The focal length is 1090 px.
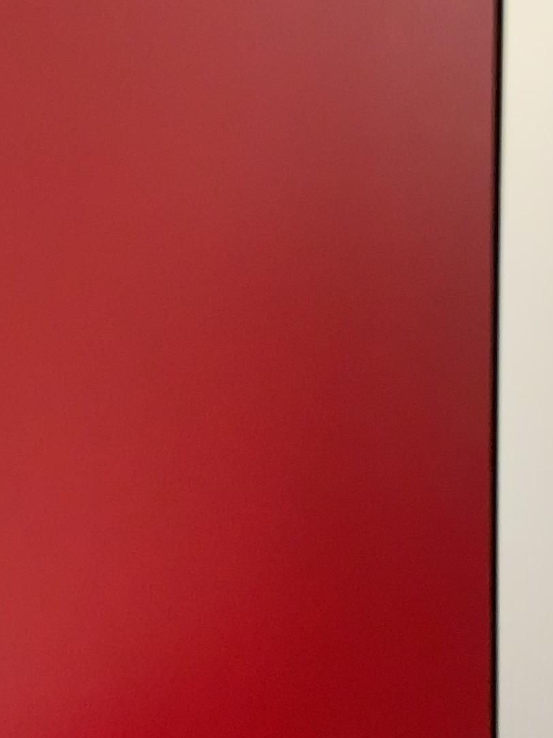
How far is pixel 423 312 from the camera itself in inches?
26.8

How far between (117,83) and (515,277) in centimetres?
32

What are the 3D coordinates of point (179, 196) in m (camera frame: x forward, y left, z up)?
(0.77, 0.07, 0.12)

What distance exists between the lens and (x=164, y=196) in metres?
0.78

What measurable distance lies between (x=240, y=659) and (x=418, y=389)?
0.95ft

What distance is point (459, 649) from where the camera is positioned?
729 mm

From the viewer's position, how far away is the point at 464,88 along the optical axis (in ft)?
2.05

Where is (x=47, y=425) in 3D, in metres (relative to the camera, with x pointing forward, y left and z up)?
(0.91, 0.19, -0.05)

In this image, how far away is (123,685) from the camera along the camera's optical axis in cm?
94

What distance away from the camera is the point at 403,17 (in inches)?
25.1

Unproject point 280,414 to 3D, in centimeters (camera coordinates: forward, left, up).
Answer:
(76, 0, -3)

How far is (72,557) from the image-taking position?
94 centimetres

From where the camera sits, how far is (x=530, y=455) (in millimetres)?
655

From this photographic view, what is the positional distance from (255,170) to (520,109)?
0.19m

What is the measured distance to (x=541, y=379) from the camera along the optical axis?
643mm
